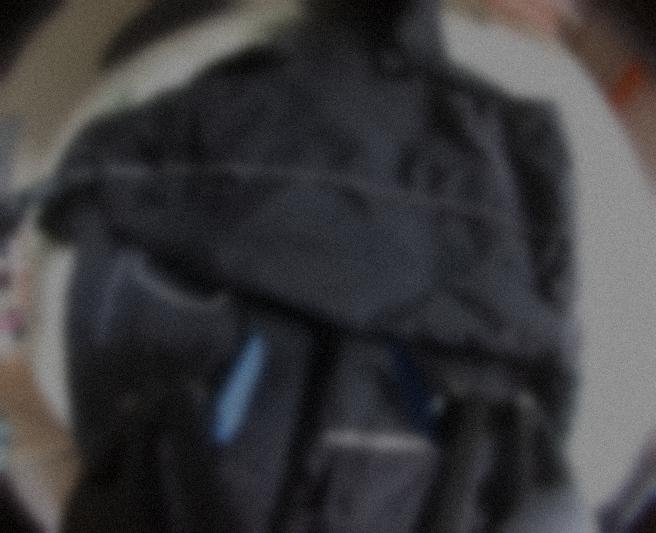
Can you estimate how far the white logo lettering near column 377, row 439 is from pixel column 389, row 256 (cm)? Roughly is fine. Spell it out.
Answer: Thirteen centimetres.
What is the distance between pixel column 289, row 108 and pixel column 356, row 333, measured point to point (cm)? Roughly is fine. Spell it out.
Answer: Eighteen centimetres.
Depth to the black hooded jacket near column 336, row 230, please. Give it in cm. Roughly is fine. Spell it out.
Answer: Fifteen centimetres.
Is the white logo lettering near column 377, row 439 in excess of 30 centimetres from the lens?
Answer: No.
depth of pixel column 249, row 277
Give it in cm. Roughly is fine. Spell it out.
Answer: Fourteen centimetres.
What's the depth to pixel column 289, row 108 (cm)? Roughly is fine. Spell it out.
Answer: Seventeen centimetres.
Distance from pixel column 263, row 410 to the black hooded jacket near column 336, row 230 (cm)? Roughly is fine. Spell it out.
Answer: Thirteen centimetres.
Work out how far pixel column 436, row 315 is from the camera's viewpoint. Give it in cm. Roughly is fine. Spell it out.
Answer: Thirteen centimetres.
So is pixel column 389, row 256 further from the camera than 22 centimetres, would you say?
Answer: No.
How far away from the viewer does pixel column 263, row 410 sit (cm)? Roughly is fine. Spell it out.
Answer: Sixteen centimetres.
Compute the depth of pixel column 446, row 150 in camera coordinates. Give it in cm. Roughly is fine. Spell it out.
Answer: Fifteen centimetres.
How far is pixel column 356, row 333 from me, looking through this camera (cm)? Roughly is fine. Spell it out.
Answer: Sixteen centimetres.
